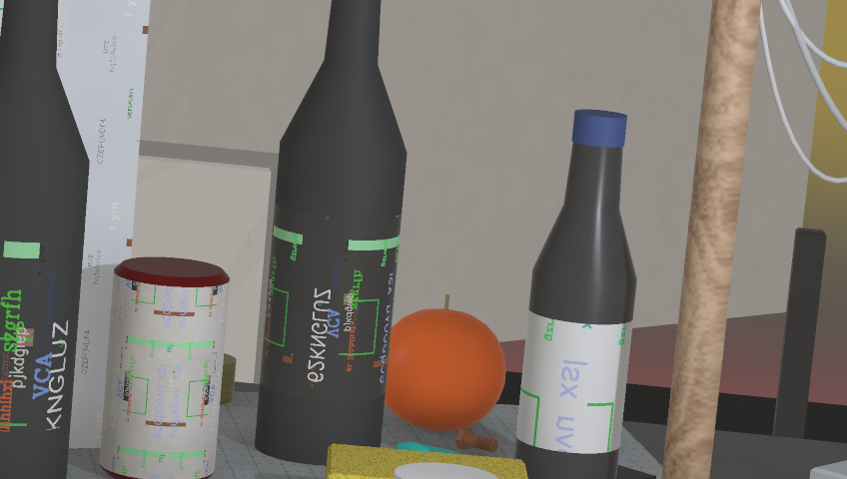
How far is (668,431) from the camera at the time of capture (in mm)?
1775

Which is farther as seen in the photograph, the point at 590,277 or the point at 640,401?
the point at 640,401

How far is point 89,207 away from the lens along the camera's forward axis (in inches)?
73.29

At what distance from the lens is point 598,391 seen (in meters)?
1.818

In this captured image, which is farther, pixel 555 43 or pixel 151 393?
pixel 555 43

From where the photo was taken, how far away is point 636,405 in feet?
20.451

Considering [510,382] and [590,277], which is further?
[510,382]

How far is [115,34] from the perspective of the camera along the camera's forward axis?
184.8cm

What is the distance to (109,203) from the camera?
1.867 meters

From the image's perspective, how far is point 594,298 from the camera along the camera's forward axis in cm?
180.6

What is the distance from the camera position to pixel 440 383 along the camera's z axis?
1.980m

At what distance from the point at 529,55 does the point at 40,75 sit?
4.908 metres

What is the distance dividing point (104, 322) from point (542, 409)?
10.46 inches

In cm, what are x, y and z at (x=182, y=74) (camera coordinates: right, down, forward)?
(-45.1, -30.9, 599.6)

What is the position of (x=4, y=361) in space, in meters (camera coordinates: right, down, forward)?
(-0.228, 0.066, 1.743)

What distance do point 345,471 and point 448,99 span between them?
4750 millimetres

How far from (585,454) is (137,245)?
239.7cm
